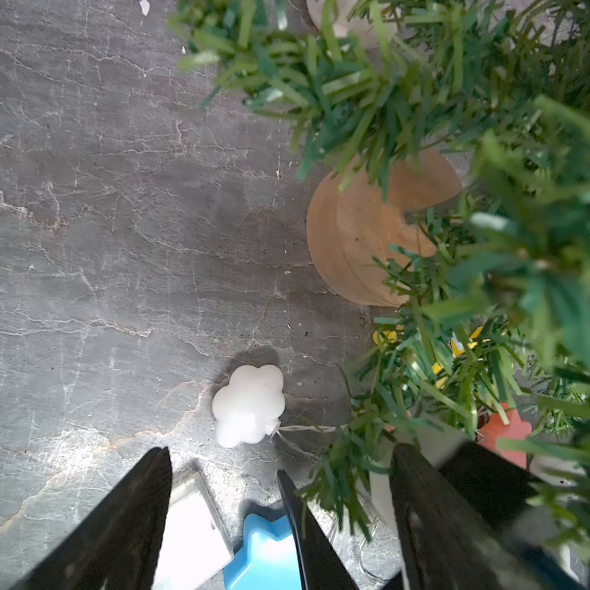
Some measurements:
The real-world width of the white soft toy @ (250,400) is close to 4.8 centimetres.
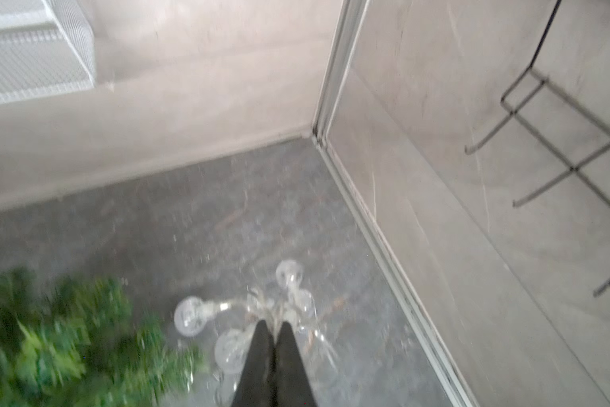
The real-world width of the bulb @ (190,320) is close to 5.1 centimetres.
